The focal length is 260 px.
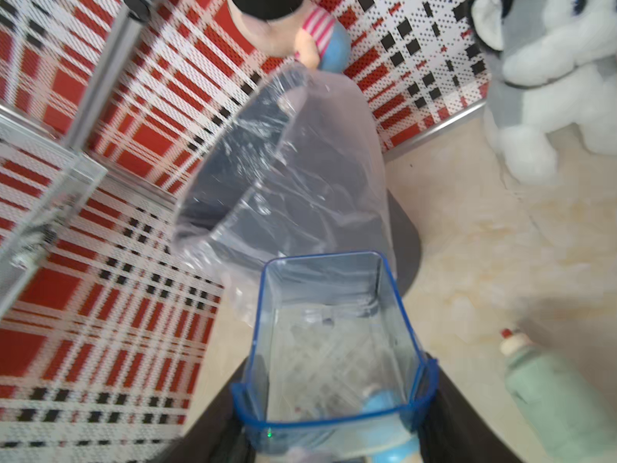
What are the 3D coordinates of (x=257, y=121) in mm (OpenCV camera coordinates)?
(-68, -144, 370)

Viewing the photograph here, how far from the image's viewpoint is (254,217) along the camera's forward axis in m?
0.210

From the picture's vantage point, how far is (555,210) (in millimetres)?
293

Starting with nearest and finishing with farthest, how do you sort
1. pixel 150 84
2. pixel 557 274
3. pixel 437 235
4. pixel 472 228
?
pixel 557 274, pixel 472 228, pixel 437 235, pixel 150 84

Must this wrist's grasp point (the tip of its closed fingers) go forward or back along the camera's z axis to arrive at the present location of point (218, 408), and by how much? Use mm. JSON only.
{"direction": "back", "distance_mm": 23}

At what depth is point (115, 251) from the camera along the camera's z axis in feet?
2.298

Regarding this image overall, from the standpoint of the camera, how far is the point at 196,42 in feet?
1.539

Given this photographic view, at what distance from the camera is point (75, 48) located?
498mm

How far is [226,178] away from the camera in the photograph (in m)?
0.391

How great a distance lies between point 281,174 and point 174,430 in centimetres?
75.2

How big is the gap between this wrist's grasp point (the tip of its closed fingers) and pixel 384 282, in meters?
0.040

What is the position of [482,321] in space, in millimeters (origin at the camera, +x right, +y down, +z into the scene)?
(216, 104, 302)

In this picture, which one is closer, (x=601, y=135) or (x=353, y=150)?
(x=353, y=150)

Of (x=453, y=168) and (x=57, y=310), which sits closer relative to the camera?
(x=453, y=168)

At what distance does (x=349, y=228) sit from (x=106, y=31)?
0.535 metres

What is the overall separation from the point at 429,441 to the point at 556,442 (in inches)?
7.43

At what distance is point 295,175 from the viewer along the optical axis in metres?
0.211

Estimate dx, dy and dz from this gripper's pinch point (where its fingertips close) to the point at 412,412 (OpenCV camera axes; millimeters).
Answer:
(18, -3, -26)

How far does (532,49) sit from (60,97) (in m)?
0.809

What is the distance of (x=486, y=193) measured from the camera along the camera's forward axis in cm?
36.4

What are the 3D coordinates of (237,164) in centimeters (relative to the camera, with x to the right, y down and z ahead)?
(-10.3, -9.4, 39.7)

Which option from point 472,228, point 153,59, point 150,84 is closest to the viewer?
point 472,228

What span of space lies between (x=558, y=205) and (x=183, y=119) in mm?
694

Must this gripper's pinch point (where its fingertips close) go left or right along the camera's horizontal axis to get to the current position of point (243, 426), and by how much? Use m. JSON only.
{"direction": "left", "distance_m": 0.028}

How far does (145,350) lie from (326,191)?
27.12 inches

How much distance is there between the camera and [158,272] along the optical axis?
759 mm
